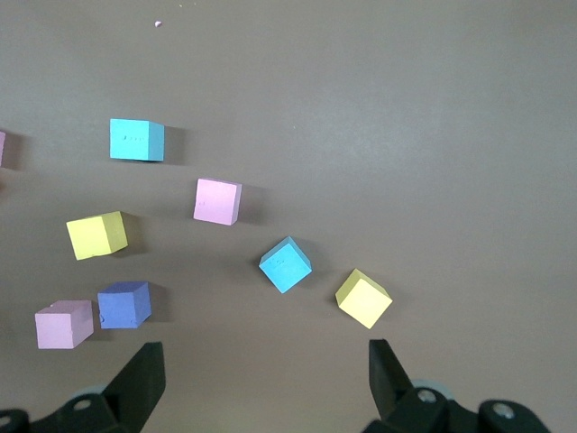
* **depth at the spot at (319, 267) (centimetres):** 61
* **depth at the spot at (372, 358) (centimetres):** 14
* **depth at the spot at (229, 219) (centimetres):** 54
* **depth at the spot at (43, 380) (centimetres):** 65
